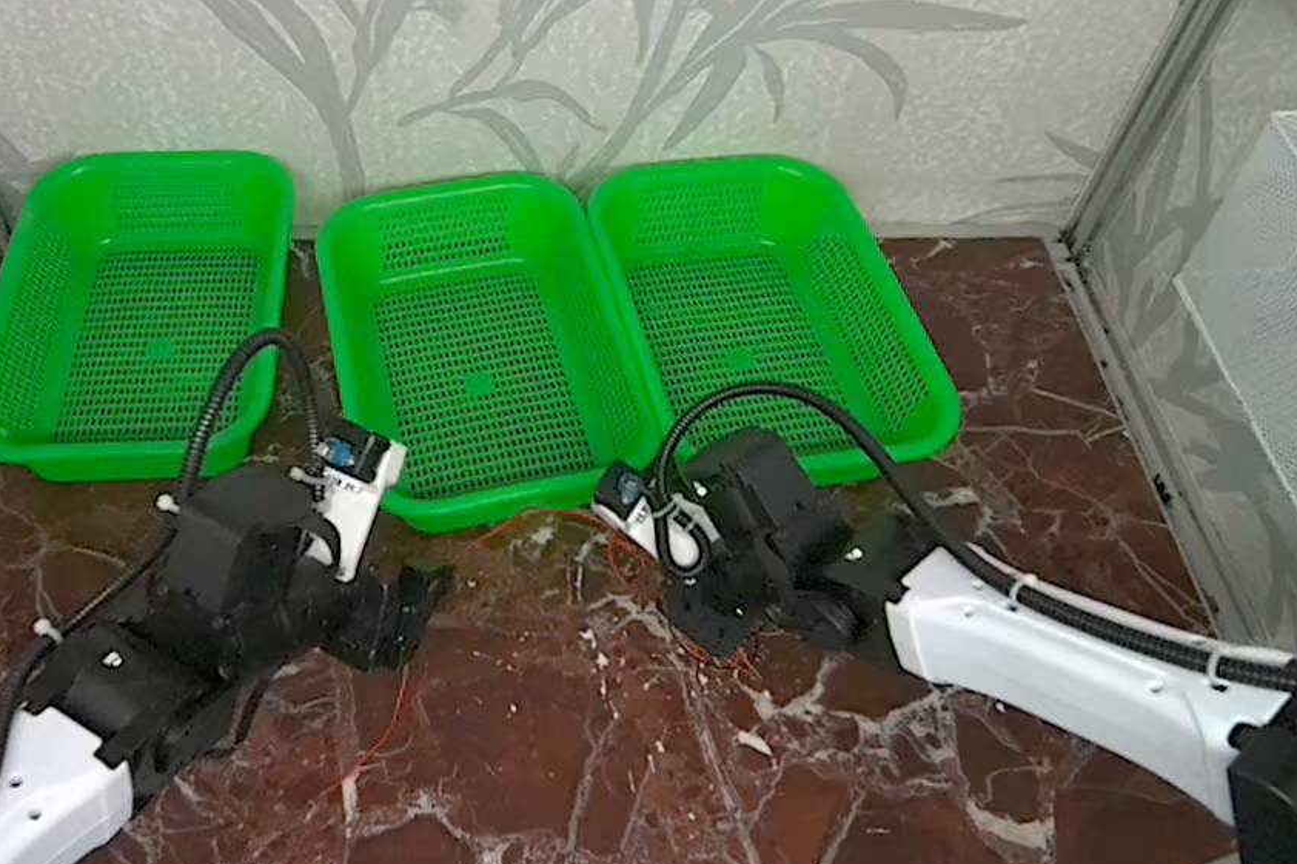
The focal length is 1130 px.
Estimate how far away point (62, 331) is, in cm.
114.0
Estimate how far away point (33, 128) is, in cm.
116.7
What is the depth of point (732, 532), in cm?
68.0
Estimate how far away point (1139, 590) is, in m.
0.973
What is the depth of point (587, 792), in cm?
86.1
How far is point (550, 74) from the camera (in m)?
1.128
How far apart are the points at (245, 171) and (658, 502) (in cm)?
62.8
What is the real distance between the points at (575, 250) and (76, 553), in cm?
53.8
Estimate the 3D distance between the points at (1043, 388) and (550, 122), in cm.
55.5
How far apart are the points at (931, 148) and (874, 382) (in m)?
0.295
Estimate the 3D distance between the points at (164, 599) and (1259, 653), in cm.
51.5
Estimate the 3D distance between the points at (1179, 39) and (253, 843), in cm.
107.6
